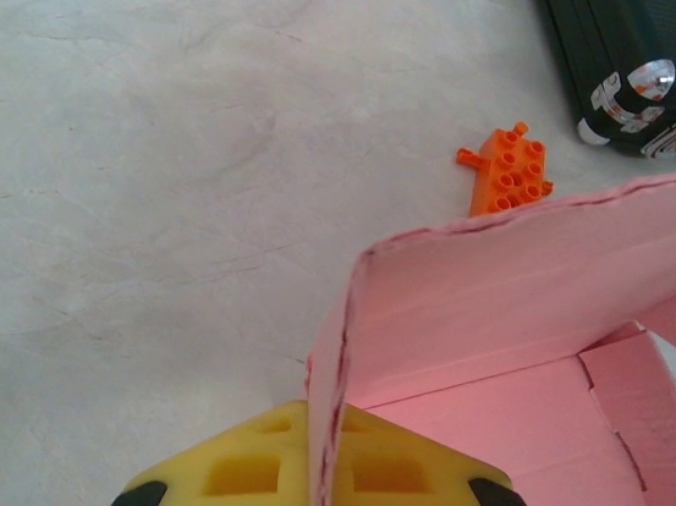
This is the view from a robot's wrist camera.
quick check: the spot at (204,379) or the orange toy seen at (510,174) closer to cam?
It's the spot at (204,379).

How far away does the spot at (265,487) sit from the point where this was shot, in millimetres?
That's 71 mm.

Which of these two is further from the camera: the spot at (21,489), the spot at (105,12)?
The spot at (105,12) lies farther out.

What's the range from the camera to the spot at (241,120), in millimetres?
Roughly 264 mm.

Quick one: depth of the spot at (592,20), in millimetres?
Close to 308 mm.

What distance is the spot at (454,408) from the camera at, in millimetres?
Its depth is about 225 mm.

